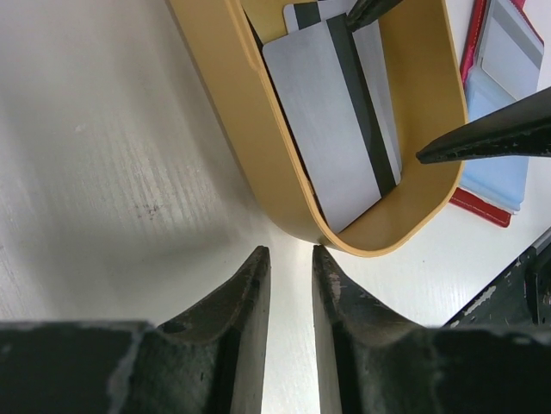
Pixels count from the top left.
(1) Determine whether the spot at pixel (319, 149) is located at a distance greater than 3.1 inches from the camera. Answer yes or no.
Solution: Yes
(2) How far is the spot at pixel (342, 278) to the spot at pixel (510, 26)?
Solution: Around 10.1 inches
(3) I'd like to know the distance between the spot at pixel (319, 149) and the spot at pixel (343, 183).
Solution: Around 0.8 inches
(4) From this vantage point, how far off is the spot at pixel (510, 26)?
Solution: Around 9.9 inches
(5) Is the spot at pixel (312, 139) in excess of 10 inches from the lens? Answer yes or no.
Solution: No
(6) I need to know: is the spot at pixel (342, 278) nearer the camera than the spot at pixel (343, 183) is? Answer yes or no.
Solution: Yes
